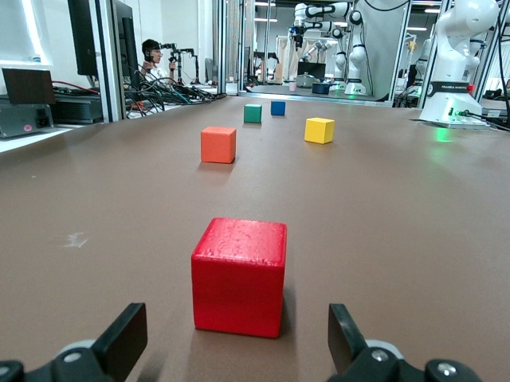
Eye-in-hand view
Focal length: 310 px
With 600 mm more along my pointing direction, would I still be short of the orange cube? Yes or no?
no
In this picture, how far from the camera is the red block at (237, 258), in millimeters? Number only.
163
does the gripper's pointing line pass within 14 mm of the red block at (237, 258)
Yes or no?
no
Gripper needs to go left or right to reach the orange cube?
left
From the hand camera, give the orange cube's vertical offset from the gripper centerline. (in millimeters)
up 120
